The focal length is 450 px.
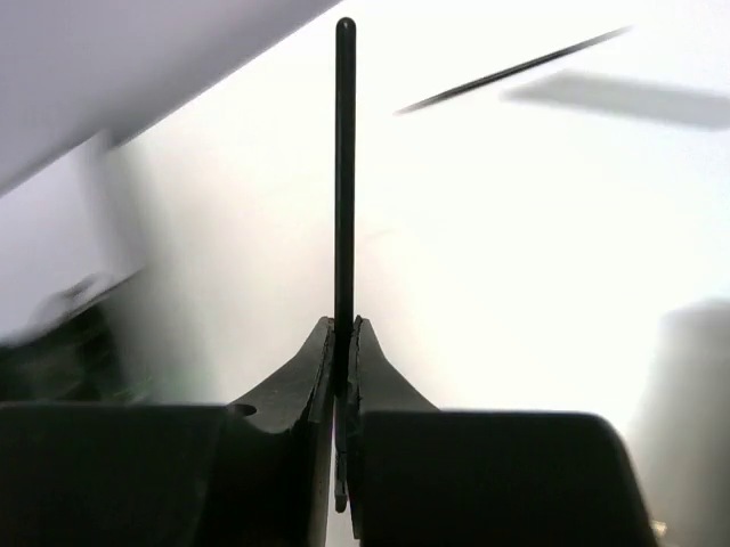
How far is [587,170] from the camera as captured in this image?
38.0 centimetres

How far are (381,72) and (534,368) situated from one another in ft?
1.041

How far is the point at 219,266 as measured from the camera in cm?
44.5

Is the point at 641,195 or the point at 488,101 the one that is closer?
the point at 641,195

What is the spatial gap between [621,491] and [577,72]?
455 mm

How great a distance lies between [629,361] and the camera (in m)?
0.343

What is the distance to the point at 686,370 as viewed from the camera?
332 mm

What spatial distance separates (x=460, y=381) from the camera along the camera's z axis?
370 millimetres

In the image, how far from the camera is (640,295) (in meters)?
0.350

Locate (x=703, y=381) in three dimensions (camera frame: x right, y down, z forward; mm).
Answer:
(250, 75, 327)

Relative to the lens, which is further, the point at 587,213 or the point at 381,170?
the point at 381,170

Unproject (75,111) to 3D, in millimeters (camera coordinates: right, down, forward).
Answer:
(-327, -191, 499)

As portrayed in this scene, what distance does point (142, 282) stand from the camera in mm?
465

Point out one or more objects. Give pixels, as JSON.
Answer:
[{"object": "thin black stick", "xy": [345, 171]}]

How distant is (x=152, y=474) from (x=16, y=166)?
65.6 centimetres

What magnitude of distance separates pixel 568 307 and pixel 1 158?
2.050ft

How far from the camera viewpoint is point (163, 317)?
1.474 ft

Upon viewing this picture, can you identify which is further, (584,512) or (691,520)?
(691,520)
